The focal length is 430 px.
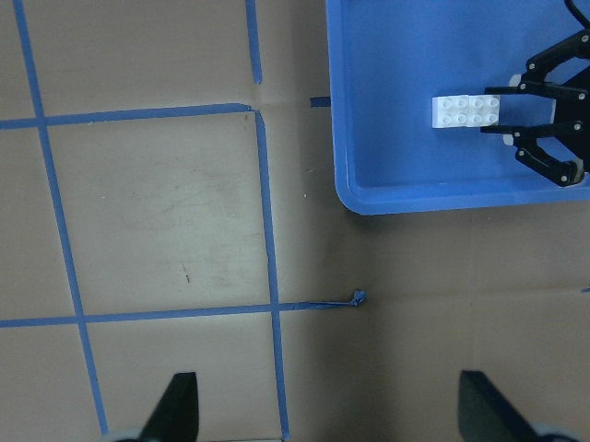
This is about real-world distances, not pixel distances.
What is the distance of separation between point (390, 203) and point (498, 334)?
0.232 m

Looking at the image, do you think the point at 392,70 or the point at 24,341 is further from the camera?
the point at 24,341

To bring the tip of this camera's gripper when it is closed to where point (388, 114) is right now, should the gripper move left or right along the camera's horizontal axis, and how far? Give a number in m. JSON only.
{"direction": "right", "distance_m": 0.087}

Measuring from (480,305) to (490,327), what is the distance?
34mm

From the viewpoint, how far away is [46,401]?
1.834 feet

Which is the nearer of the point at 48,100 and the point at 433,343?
the point at 48,100

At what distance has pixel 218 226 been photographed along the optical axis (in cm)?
50.1

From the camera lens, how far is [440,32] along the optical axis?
0.448 m

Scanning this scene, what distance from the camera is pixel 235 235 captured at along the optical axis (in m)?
0.504

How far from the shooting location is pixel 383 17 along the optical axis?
1.457ft

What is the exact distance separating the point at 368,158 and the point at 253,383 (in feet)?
1.048

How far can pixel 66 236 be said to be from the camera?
503 mm

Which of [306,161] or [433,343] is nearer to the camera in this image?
[306,161]

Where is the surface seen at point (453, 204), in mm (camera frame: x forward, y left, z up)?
(465, -169, 20)

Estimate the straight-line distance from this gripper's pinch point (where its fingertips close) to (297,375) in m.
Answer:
0.414

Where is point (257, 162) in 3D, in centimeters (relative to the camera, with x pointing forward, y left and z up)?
(48.3, 4.5, 6.8)

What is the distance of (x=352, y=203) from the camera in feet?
1.518

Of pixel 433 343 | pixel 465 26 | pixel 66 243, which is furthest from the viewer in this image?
pixel 433 343

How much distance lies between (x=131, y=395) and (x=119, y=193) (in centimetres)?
26.7

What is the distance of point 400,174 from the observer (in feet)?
1.592

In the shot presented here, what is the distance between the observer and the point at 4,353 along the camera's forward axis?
54.1 centimetres

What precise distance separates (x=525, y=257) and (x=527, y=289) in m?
0.042

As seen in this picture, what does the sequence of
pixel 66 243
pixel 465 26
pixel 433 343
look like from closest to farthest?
pixel 465 26, pixel 66 243, pixel 433 343

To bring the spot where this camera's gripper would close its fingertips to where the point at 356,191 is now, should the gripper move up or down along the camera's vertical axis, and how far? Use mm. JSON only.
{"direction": "up", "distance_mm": 93}

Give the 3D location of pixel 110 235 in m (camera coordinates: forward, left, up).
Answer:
(0.503, 0.220, -0.015)

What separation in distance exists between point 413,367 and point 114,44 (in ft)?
1.693

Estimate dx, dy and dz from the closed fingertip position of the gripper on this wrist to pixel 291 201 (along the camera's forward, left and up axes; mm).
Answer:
(333, 19, 82)
